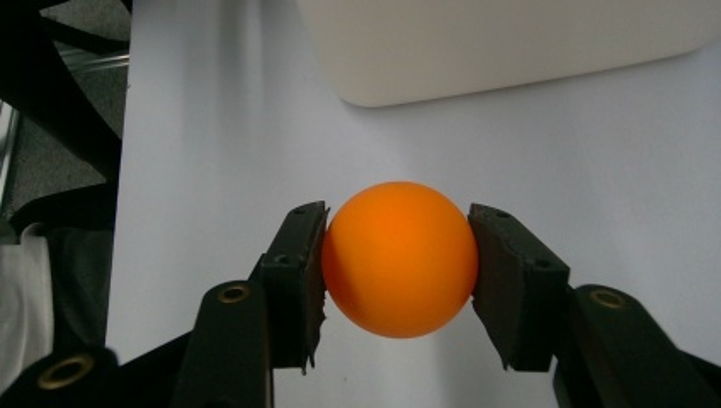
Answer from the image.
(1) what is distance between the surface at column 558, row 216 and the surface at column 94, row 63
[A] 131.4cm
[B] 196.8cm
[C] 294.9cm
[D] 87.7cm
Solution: A
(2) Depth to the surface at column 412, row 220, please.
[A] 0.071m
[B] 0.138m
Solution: A
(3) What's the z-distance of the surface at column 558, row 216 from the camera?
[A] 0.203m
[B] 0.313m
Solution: A
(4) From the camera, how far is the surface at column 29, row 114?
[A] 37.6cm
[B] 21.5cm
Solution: A
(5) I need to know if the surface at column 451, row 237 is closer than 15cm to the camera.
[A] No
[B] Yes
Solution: B
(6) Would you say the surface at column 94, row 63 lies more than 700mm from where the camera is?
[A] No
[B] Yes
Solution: B
